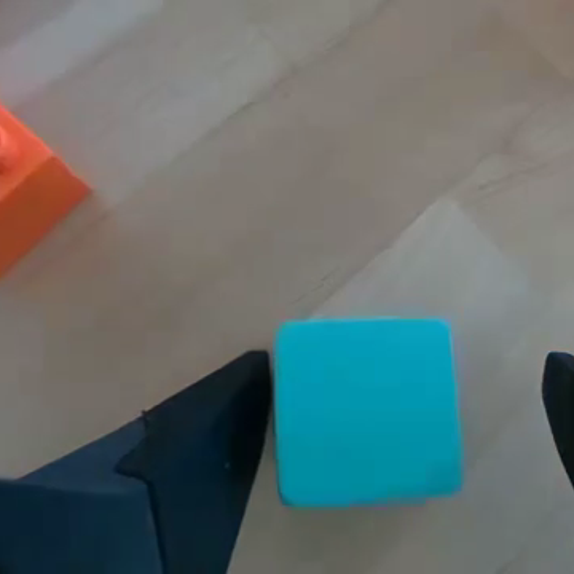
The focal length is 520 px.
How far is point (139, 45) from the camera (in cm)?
11.3
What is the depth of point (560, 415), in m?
0.093
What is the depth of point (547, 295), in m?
0.116
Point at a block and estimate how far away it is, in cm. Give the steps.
Location: (369, 432)
Edges: (363, 319), (372, 503)
Span in the image = √((372 - 363)² + (503 - 319)²) = 184 px
True span ≈ 2.9 cm
Depth = focal length · true span / span in the image = 520 · 2.9 / 184 = 8.2 cm
